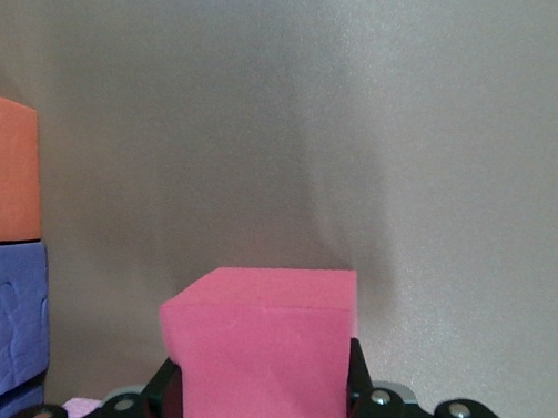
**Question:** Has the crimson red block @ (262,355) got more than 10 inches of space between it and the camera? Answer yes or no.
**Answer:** No

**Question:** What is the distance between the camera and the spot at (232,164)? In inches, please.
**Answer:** 7.4 inches

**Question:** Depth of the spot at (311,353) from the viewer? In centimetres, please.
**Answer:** 12.7 centimetres

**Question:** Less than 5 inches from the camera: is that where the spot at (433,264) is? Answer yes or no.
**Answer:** No

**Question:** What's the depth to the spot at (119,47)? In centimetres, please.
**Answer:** 19.5 centimetres

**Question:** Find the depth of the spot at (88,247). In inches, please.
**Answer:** 7.7 inches

